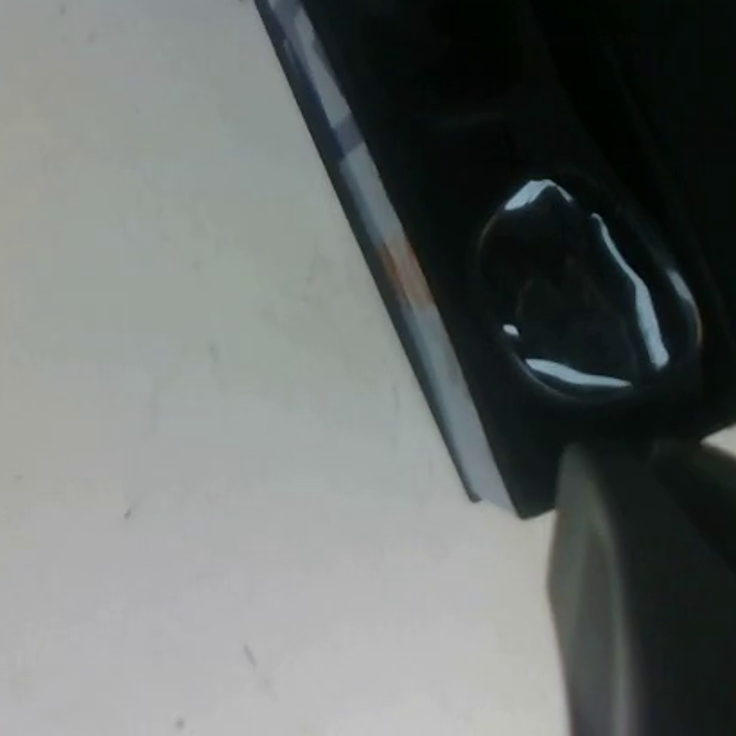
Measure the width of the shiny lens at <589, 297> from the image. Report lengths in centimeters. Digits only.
4.1
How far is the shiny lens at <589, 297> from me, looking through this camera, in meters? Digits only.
0.245
